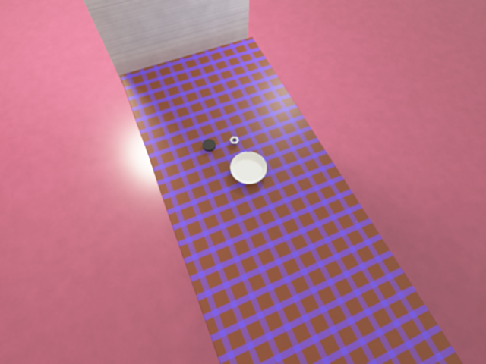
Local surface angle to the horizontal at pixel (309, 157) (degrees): 0°
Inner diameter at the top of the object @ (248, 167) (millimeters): 112 millimetres
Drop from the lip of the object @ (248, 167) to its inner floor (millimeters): 14 millimetres
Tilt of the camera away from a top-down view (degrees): 26°
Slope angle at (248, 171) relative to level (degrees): 0°
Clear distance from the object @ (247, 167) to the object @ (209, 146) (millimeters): 79 millimetres
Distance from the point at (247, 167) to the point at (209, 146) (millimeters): 147 millimetres
